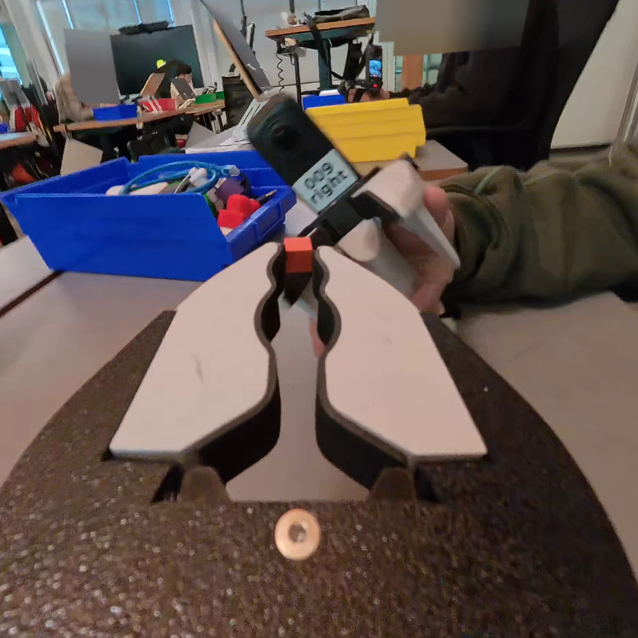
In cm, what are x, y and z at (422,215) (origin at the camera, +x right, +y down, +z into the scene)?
(4.4, -4.6, 15.6)

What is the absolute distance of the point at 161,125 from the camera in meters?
3.106

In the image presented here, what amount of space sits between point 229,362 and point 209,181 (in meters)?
0.405

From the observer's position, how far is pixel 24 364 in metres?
0.306

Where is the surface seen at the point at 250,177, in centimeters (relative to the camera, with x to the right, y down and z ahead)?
(-10.1, -20.9, 51.3)

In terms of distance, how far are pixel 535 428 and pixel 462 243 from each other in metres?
0.253

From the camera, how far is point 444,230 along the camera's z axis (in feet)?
0.865

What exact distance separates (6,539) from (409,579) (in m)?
0.055

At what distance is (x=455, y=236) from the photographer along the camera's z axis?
0.297 meters

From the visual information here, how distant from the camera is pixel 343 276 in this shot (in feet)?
0.352

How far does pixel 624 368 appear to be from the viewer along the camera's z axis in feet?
0.835

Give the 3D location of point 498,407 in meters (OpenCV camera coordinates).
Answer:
(0.034, 0.016, 0.074)

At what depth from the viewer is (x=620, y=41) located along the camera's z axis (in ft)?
9.743

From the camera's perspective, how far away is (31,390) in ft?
0.919

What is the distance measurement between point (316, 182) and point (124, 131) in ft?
11.702

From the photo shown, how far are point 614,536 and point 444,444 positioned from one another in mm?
24

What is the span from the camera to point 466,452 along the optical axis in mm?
67

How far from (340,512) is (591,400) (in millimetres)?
241
